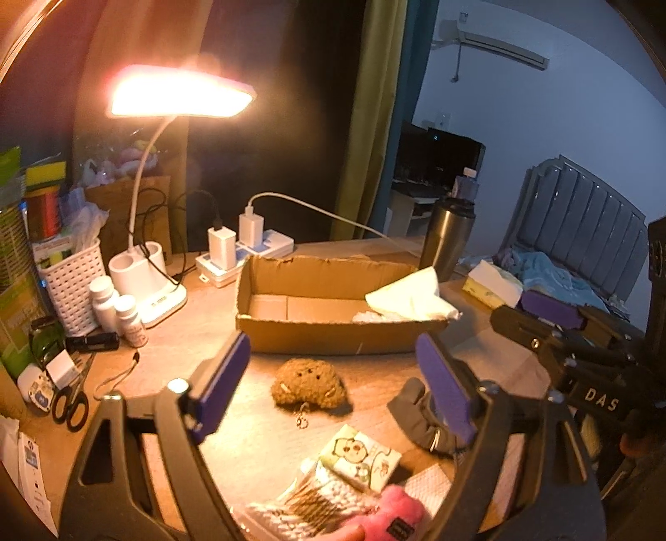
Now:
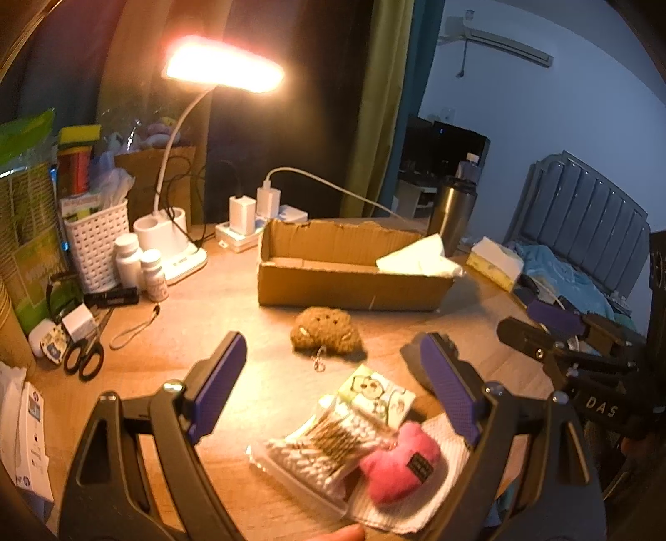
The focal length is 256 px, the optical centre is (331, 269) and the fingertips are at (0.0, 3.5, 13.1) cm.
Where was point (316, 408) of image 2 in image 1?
[297, 472]
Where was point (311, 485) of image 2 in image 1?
out of view
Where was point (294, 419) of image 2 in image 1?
[276, 480]
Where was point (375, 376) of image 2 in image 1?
[359, 437]
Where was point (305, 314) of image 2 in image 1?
[286, 368]
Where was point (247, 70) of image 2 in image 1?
[209, 94]
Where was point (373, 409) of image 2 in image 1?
[355, 473]
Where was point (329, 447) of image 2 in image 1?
[310, 513]
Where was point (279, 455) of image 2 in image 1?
[261, 517]
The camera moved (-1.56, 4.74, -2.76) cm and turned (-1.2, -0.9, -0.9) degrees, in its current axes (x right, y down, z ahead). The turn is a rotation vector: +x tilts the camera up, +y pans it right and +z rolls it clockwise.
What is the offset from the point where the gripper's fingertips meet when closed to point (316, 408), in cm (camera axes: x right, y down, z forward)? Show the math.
Match in image 1: (297, 472)
Lens distortion: too large to triangulate
Estimated depth: about 18.7 cm
Right of the camera: about -1.2 cm
Down from the camera: about 11.5 cm
Offset = (right, down, depth) - fingertips = (-1.2, 11.5, 18.7) - (0.0, 3.5, 13.1) = (-1.2, 8.0, 5.6) cm
Is that point where the fingertips would close? no
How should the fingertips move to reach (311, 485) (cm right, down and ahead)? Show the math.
Match in image 1: out of view, so can't triangulate
Estimated depth: about 13.2 cm
Right of the camera: about -1.4 cm
Down from the camera: about 15.4 cm
Offset = (right, down, depth) - fingertips = (-1.4, 15.4, 13.2) - (0.0, 3.5, 13.1) = (-1.4, 11.9, 0.1) cm
Is that point where the fingertips would close? no
